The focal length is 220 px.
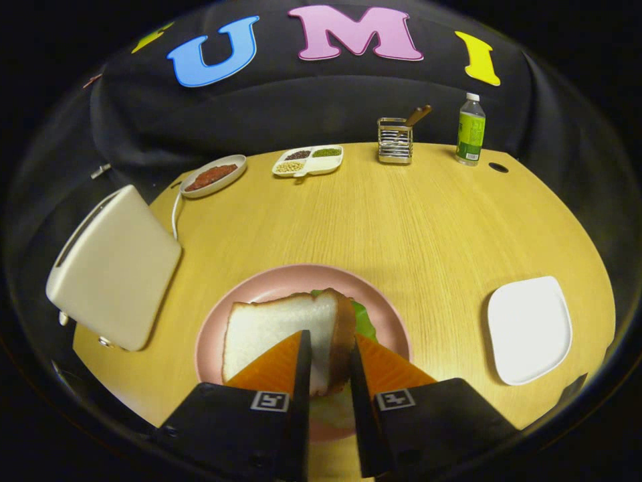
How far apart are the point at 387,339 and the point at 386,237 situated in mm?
148

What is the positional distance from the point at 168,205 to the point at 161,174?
35.1 cm

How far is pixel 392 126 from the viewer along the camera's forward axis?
0.354 meters

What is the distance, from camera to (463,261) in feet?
0.717

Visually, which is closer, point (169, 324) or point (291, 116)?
point (169, 324)

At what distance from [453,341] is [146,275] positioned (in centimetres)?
35.1

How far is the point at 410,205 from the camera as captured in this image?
310 mm

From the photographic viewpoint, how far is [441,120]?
0.485m

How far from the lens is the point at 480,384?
0.362ft

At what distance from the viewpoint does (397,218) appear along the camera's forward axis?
0.291 m

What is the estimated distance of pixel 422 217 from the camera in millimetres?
285

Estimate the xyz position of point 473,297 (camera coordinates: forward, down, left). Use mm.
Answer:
(182, 66, -159)

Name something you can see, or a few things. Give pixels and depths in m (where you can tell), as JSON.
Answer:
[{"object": "pink plate", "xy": [216, 335], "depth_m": 0.178}, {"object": "cream toaster", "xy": [116, 267]}, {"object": "green-labelled bottle", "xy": [471, 130], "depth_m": 0.330}, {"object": "leafy greens", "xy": [365, 320]}, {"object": "white square tray", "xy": [529, 329]}]

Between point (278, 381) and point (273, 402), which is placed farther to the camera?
point (278, 381)

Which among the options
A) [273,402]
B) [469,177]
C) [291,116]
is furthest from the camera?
[291,116]

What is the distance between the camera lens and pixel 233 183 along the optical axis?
474 mm

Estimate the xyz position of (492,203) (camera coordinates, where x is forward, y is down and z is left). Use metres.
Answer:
(0.292, -0.080, -0.297)

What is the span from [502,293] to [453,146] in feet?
1.774
